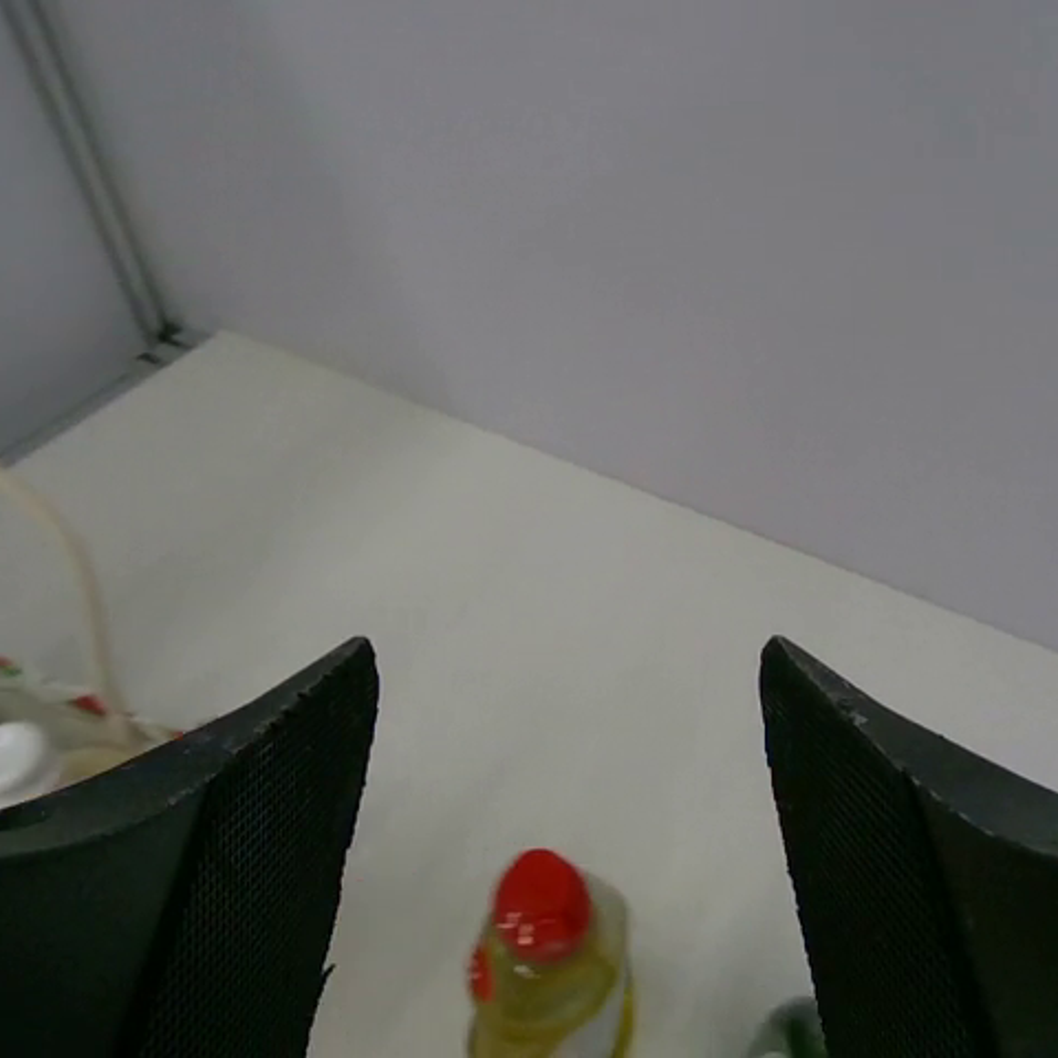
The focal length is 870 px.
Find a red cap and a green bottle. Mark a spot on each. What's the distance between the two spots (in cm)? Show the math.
Red cap: at (541, 909), depth ≈ 24.9 cm
Green bottle: at (787, 1026), depth ≈ 30.0 cm
Gap in the image plane ≈ 10.5 cm
Depth gap = 30.0 − 24.9 = 5.1 cm
Total distance = √(gap in the image plane² + depth gap²) = √(10.5² + 5.1²) = 11.7 cm
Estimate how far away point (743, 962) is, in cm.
42.7
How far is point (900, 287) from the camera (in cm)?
45.4
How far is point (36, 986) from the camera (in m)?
0.06
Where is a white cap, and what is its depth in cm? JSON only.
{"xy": [7, 765], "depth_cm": 31.9}
